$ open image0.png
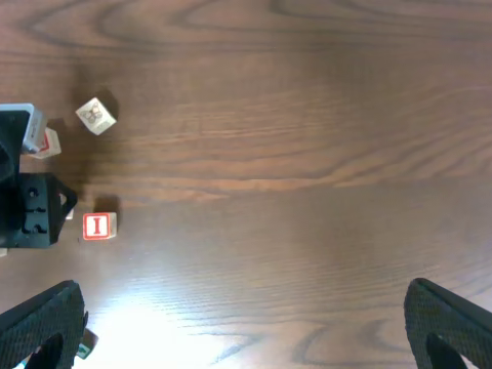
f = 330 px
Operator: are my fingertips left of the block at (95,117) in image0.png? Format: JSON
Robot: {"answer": false}
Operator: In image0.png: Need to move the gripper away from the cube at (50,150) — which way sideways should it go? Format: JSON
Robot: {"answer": "right"}
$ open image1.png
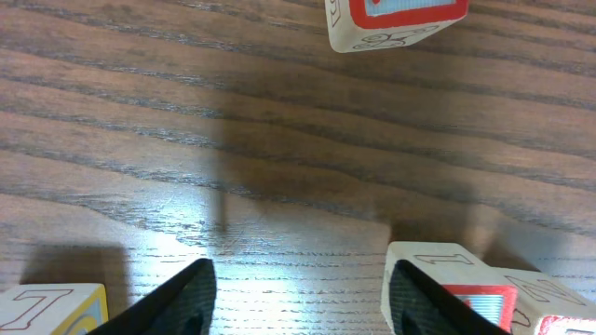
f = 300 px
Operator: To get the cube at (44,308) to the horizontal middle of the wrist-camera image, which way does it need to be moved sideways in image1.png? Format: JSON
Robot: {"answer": "right"}
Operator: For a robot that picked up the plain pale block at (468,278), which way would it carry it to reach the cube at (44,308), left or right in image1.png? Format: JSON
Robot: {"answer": "left"}
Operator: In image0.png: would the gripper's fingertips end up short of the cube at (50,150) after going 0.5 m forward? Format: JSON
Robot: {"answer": false}
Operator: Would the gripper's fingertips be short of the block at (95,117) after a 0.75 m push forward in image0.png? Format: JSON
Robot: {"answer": false}
